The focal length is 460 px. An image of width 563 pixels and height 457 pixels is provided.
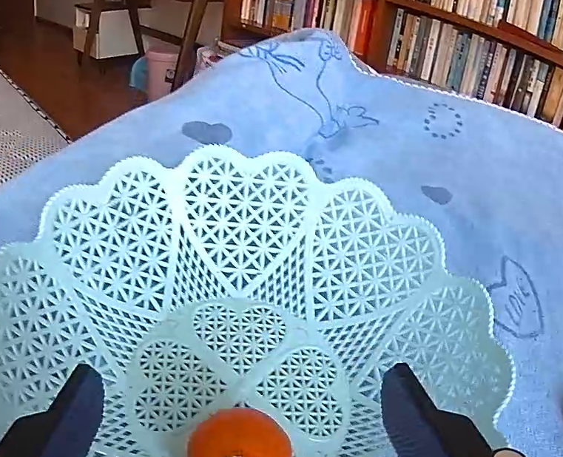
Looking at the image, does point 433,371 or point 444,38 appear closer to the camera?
point 433,371

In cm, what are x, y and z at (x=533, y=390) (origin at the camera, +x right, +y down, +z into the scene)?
(15.5, 9.4, 23.2)

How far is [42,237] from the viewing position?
0.18 m

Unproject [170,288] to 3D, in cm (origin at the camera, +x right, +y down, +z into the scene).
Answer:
(-5.7, 3.1, 23.0)

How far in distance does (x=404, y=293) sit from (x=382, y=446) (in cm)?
8.1

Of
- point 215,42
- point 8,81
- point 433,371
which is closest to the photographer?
point 433,371

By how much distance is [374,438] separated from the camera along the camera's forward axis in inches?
7.50

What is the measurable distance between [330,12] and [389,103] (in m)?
1.27

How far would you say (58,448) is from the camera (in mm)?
76

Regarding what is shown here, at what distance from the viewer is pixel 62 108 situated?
222.9 centimetres

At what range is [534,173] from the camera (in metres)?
0.46

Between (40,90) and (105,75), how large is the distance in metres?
0.47

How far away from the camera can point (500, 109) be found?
53.7 centimetres

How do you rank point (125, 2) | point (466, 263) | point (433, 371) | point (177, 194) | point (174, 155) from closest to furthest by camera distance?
point (433, 371), point (177, 194), point (174, 155), point (466, 263), point (125, 2)

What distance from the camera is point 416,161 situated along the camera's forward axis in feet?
1.41

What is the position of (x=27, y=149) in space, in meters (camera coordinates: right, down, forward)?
(-0.670, -0.219, 1.064)

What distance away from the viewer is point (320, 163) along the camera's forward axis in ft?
1.21

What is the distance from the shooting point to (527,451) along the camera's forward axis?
19.8 centimetres

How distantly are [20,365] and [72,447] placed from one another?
0.08 m

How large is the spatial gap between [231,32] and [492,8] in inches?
46.50

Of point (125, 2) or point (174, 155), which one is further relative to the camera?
point (125, 2)

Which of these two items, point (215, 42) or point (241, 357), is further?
point (215, 42)

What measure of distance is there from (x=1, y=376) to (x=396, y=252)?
0.20 m
